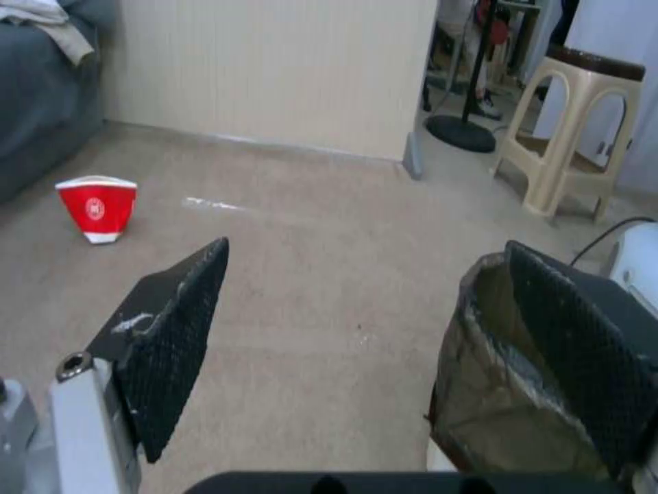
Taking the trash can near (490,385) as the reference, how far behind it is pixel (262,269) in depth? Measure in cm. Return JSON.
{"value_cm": 42.9}
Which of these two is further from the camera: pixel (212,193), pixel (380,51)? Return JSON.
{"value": "pixel (380,51)"}
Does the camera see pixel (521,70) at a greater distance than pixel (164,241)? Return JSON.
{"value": true}
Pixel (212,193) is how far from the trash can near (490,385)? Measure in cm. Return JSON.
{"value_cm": 85.2}
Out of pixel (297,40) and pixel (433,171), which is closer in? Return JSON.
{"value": "pixel (297,40)"}
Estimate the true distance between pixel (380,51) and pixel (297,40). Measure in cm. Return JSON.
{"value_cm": 31.1}
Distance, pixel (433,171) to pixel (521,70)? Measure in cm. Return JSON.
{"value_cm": 303.3}
